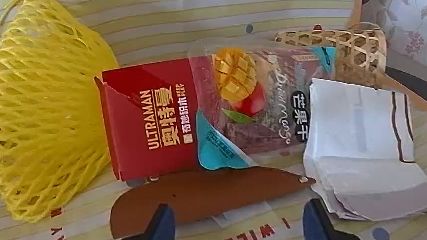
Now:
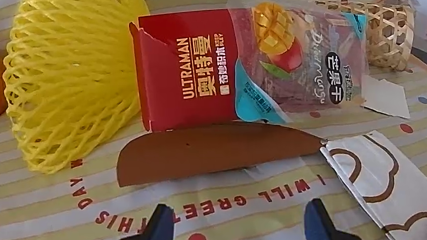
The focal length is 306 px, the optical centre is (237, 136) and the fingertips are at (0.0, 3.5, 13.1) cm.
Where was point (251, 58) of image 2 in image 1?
[212, 106]
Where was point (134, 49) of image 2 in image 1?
[101, 102]
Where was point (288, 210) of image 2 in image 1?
out of view
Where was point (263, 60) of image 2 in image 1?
[224, 107]
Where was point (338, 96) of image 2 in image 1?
[305, 135]
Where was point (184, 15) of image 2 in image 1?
[146, 67]
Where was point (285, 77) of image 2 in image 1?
[248, 122]
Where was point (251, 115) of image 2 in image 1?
[214, 163]
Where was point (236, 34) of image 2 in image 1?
[195, 84]
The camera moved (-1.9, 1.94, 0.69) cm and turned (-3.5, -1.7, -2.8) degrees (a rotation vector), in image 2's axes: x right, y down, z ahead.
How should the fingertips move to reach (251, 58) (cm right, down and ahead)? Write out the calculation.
Match in image 1: (212, 106)
Lens distortion: small
With the camera's turn undone = (212, 106) rotated by (3.5, 1.7, 2.8) degrees = (223, 86)
Disparity in x = 223 - 251 = -28 px
Pixels from centre = 223 - 237 = -14 px
Depth = (focal length × move right - pixels from centre × move ahead) / disparity = (306 × (-1.9) - (-14) × 0.69) / (-28) = (-581.4 - (-9.66)) / (-28) = -571.74 / (-28) = 20.4 cm
Right of the camera = (x - centre x) × depth / focal length = (251 - 237) × 20.4 / 306 = 0.9 cm
Down from the camera = (y - centre y) × depth / focal length = (58 - 136) × 20.4 / 306 = -5.2 cm
Offset = (right, down, depth) - fingertips = (0.9, -5.2, 20.4) - (0.0, 3.5, 13.1) = (0.9, -8.7, 7.3) cm
Would closing now pinch that exact spot? no
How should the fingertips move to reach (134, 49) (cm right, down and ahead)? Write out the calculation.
Match in image 1: (101, 102)
Lens distortion: too large to triangulate
Depth by eye ≈ 20.0 cm
Right of the camera ≈ -7.3 cm
Down from the camera ≈ -6.1 cm
Offset = (right, down, depth) - fingertips = (-7.3, -6.1, 20.0) - (0.0, 3.5, 13.1) = (-7.3, -9.6, 6.9) cm
Would closing now pinch that exact spot? no
